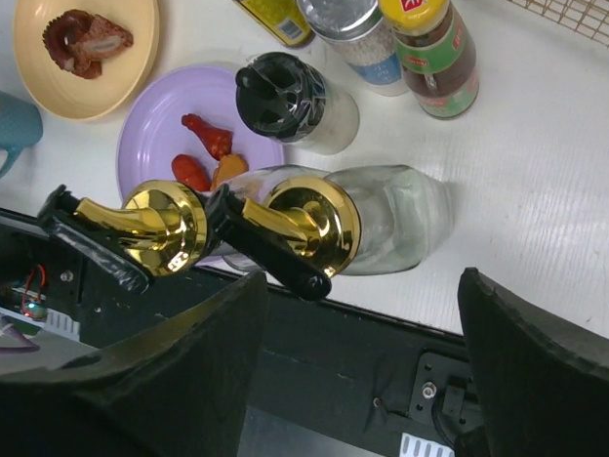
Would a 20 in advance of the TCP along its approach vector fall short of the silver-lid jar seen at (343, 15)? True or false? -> False.
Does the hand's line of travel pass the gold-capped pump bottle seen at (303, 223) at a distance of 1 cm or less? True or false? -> False.
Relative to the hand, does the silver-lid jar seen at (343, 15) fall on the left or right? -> left
